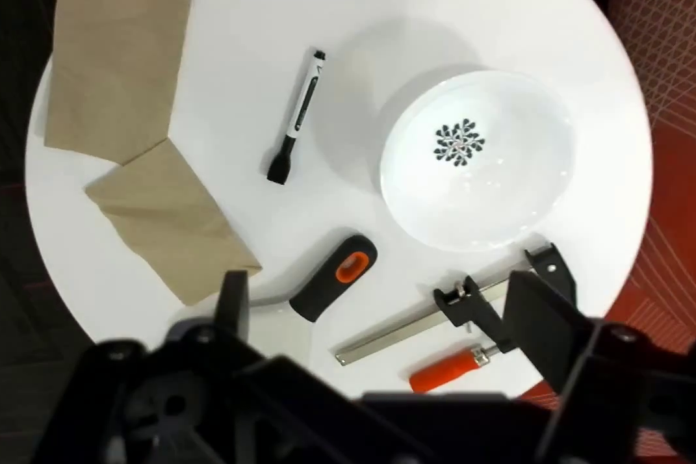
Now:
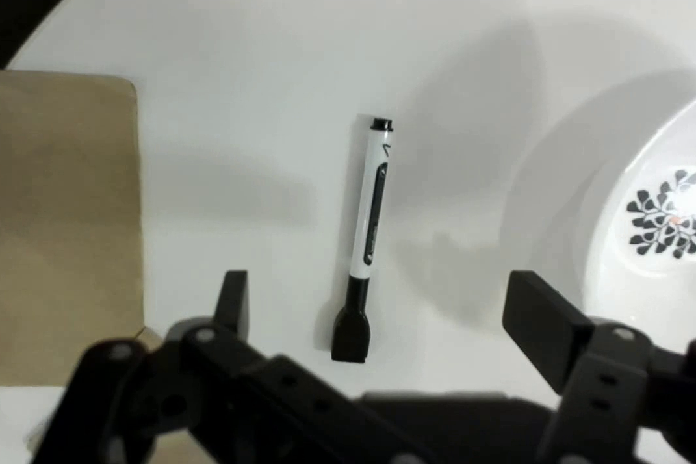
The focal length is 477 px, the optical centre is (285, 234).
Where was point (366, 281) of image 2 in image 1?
[294, 139]
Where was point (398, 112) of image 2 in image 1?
[330, 51]
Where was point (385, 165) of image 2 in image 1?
[316, 78]
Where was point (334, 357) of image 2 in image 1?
[268, 179]
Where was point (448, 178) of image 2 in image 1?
[349, 93]
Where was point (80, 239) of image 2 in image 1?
[142, 78]
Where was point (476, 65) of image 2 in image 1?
[375, 35]
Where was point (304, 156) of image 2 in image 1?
[275, 61]
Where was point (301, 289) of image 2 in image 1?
[258, 136]
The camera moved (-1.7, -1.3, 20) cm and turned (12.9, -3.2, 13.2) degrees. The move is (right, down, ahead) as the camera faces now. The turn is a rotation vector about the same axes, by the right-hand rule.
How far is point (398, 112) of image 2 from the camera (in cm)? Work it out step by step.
Same point in image 1: (330, 51)
Lens distortion: small
With the camera's turn undone = (330, 51) rotated by (-12.9, 3.2, -13.2) degrees = (325, 157)
Shift in x = 325 − 398 = -73 px
Pixels from centre = 325 − 285 = 40 px
Depth = (focal length × move right − pixels from centre × move ahead) / shift = (477 × (-1.7) − 40 × 20) / (-73) = (-810.9 − 800) / (-73) = -1610.9 / (-73) = 22.1 cm
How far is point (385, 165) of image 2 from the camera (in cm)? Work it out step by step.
Same point in image 1: (316, 78)
Lens distortion: small
With the camera's turn undone = (316, 78) rotated by (-12.9, 3.2, -13.2) degrees = (318, 184)
Shift in x = 318 − 385 = -67 px
Pixels from centre = 318 − 285 = 33 px
Depth = (focal length × move right − pixels from centre × move ahead) / shift = (477 × (-1.7) − 33 × 20) / (-67) = (-810.9 − 660) / (-67) = -1470.9 / (-67) = 22.0 cm
